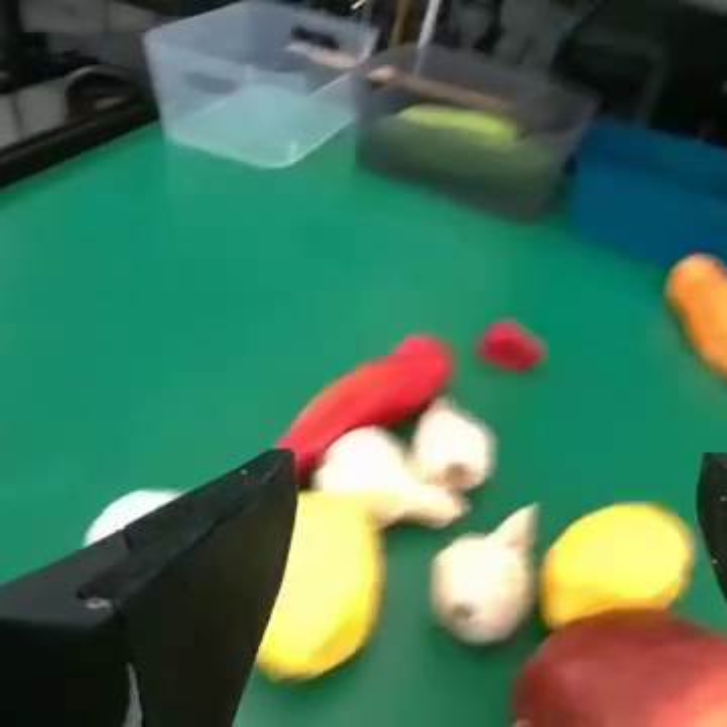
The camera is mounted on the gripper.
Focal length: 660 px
Which way, left or right in the camera's view, would the garlic bulb near (x=364, y=471) move if kicked on the side turned away from the lemon near (x=618, y=558)?
Right
Suppose the image is rotated so its right edge becomes the top edge. Would the lemon near (x=618, y=558) be below or above the garlic bulb near (x=364, y=471)?
Above
